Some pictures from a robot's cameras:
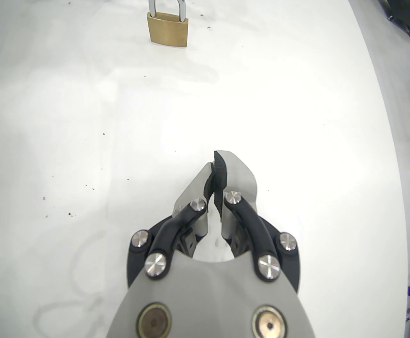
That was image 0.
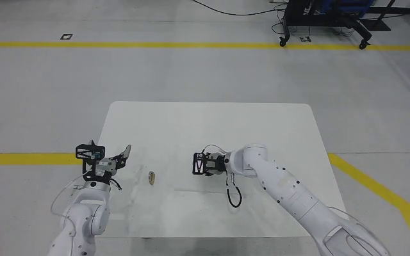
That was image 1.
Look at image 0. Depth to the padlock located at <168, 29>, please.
About 169 mm.
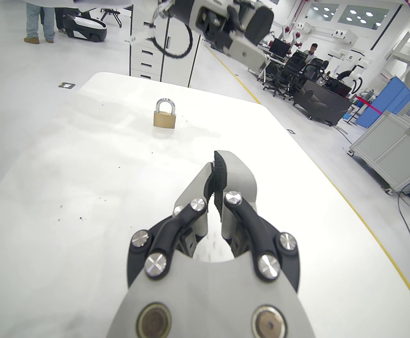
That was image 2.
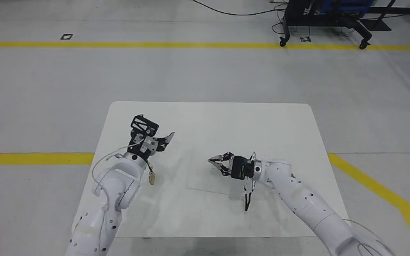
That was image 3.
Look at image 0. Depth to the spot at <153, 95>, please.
About 172 mm.
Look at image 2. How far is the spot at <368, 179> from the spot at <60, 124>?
About 3229 mm.
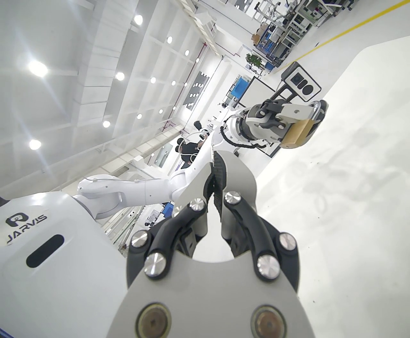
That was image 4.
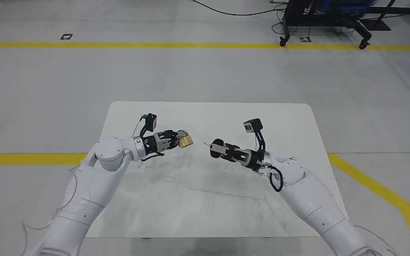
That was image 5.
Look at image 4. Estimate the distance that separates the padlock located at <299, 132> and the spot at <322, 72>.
About 2949 mm.
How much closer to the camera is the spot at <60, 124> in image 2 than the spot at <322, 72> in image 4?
2020 mm.
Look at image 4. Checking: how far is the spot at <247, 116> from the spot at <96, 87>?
About 4035 mm.
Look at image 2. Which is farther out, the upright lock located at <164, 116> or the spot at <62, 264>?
The upright lock located at <164, 116>.
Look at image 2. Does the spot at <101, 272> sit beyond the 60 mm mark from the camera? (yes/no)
Yes.
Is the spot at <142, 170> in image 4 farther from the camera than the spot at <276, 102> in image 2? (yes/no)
Yes.
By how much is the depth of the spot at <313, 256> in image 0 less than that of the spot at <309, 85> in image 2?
3442 mm.
